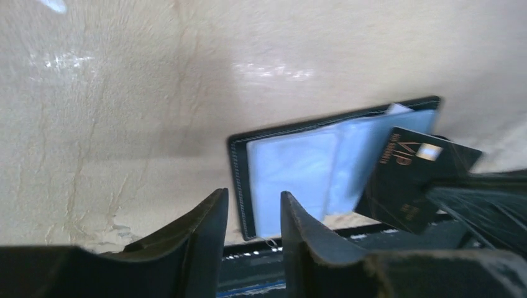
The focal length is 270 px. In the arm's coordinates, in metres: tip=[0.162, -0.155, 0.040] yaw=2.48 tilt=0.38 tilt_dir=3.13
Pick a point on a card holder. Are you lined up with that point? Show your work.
Card holder: pixel (310, 158)
Spot straight below the gripper: (240, 162)
Gap right in the image ≈ 0.049 m
Gap up in the image ≈ -0.005 m
Image right, in the arm's axes = (cos(yaw), sin(yaw)) = (cos(2.48), sin(2.48)) = (-0.789, 0.614)
Image up, in the arm's axes = (-sin(yaw), cos(yaw)) = (-0.614, -0.789)
Move = gap right · image right + gap up · image up = 0.049 · (-0.789, 0.614) + (-0.005) · (-0.614, -0.789) = (-0.036, 0.034) m
Target = tip + move = (0.162, -0.155) + (-0.036, 0.034) = (0.126, -0.121) m
Distance to move = √((-0.036)² + 0.034²) = 0.050 m
Lined up (within 0.02 m)? 0.050 ≥ 0.02, so no
